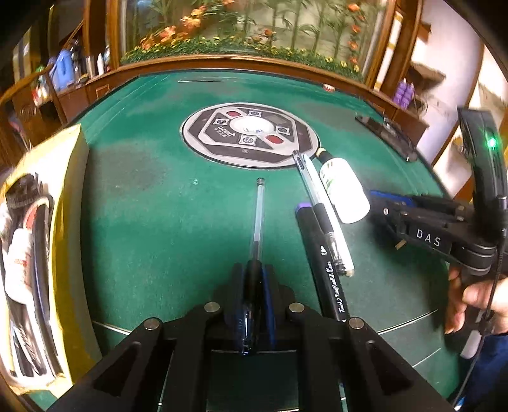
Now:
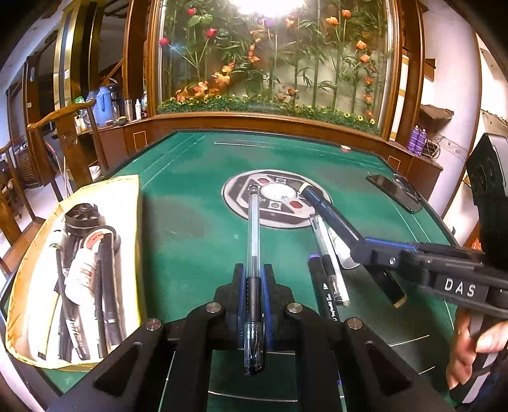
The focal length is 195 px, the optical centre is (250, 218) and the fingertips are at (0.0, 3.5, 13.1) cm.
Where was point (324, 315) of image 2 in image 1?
[321, 283]
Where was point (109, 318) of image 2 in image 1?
[47, 319]
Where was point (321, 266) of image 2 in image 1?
[314, 219]
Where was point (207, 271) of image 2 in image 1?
[161, 233]
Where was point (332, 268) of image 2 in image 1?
[328, 222]
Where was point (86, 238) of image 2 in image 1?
[26, 216]
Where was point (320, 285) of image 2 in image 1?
[316, 247]
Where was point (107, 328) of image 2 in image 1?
[50, 333]
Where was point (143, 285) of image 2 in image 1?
[79, 261]
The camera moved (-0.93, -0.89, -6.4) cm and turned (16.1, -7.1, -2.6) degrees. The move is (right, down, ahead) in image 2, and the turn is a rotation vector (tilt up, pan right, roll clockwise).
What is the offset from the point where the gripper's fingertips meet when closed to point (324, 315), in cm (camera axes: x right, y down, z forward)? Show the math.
In image 1: (321, 283)
Lens distortion: too large to triangulate
Depth: about 16.4 cm
Right of the camera: about 7.1 cm
Down from the camera: about 9.5 cm
Offset = (right, down, depth) - fingertips = (7.1, 9.5, 16.4) - (0.0, 3.5, 13.1) = (7.1, 6.0, 3.3) cm
Between the fingers? no
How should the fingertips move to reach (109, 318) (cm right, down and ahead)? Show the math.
In image 1: (47, 319)
Lens distortion: too large to triangulate
Depth: about 12.2 cm
Right of the camera: about -12.7 cm
Down from the camera: about 8.9 cm
Offset = (right, down, depth) - fingertips = (-12.7, 8.9, 12.2) - (0.0, 3.5, 13.1) = (-12.7, 5.4, -0.9) cm
Between the fingers? no
